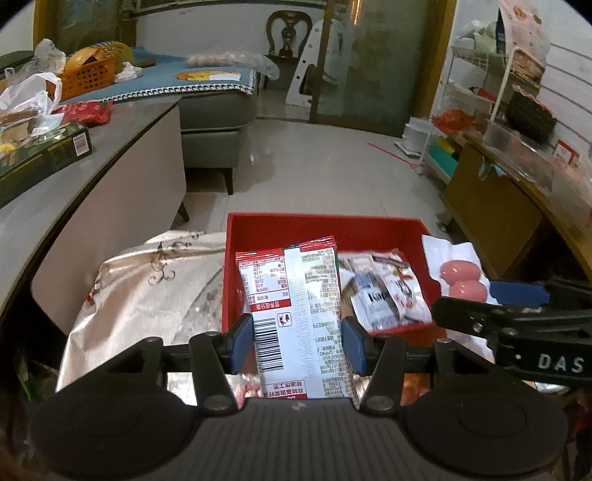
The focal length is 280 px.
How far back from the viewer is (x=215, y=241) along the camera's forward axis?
1.262 ft

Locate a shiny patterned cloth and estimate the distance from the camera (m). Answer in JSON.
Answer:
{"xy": [148, 292], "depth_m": 0.313}

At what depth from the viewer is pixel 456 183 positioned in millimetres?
826

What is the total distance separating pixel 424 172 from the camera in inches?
51.71

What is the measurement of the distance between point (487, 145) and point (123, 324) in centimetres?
90.0

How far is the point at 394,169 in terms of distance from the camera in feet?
4.301

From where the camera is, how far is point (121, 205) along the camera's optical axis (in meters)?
0.378

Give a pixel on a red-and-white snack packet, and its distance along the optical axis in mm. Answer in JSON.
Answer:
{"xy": [296, 314], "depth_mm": 150}

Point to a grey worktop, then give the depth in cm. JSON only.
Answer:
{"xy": [122, 148], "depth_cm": 34.2}

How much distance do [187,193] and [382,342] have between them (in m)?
0.980

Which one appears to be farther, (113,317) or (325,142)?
(325,142)

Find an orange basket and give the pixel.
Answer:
[87, 76]

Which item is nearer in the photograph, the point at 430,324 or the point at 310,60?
the point at 430,324

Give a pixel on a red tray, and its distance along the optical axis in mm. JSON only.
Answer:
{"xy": [296, 224], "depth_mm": 364}

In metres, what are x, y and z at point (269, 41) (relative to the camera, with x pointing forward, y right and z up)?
(2.138, -0.285, 2.178)

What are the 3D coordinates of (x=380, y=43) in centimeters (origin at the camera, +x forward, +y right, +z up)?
(132.6, 53.6, 138.2)

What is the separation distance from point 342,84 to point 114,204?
1716 mm

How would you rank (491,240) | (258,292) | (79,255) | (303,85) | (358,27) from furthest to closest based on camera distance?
(303,85)
(358,27)
(491,240)
(79,255)
(258,292)

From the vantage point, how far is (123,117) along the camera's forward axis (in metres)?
0.441

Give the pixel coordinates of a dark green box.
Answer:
(40, 159)

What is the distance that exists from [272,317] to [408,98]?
6.428 feet

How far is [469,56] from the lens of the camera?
740 mm

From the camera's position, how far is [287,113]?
1.797 metres
